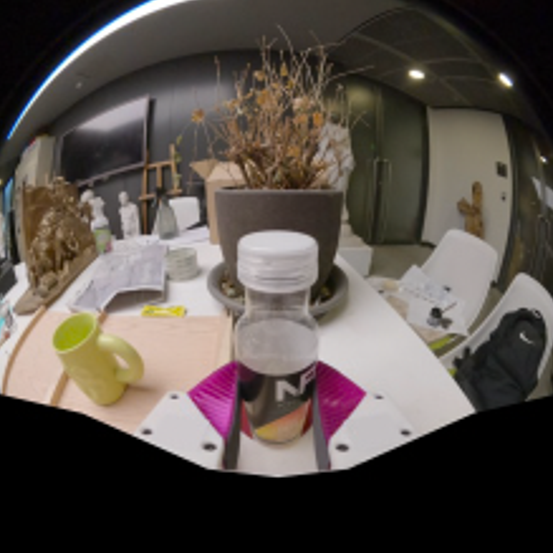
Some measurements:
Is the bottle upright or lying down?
The bottle is upright.
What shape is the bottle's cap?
The bottle's cap is round, like a short cylinder.
Estimate depth: the spot located at (276, 253). Answer in a sentence.
The camera sees the spot located at (276, 253) at a depth of 87 millimetres.
Please identify which of pixel (344, 241) and pixel (200, 321) is nearest the camera. Answer in a sentence.
When pixel (344, 241) and pixel (200, 321) are compared by distance to the camera, the closer is pixel (200, 321).
How far back from the lens is the table located at (400, 337)? Answer in a sentence.
From where the picture was taken, the table located at (400, 337) is about 310 millimetres away.
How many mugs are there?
There is one mug.
